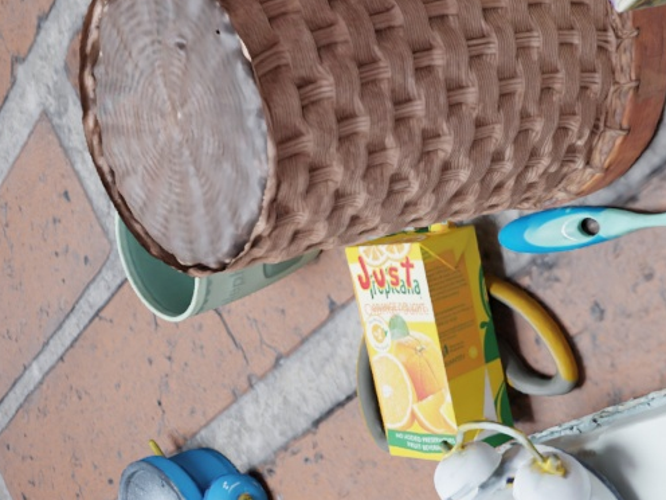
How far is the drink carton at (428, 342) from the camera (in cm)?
64.6
